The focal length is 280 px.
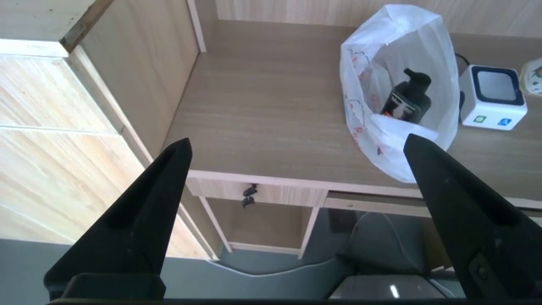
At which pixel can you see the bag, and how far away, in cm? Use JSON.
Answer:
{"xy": [372, 139], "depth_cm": 47.9}

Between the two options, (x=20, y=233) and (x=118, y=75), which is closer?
(x=118, y=75)

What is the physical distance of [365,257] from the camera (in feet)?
3.67

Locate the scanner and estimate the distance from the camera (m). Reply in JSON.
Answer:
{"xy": [497, 87], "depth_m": 0.542}

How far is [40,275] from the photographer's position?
44.81 inches

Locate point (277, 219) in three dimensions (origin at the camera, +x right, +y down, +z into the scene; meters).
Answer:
(0.033, 0.228, 1.091)

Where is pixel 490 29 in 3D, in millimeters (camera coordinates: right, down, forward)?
(570, -336, 718)

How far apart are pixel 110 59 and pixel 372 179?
440mm

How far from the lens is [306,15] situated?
739 millimetres

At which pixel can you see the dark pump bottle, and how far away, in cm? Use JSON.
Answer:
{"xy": [407, 91], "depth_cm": 46.7}

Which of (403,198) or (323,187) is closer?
(323,187)

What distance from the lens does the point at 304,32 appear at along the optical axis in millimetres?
742

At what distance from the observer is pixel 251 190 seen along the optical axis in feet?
1.78

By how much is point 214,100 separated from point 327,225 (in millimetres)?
799

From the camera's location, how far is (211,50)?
0.70m

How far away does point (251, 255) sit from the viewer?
1.13 metres

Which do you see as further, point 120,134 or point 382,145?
point 382,145

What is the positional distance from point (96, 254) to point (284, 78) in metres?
0.61

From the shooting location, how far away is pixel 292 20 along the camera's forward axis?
0.75 meters

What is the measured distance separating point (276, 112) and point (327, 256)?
29.64 inches
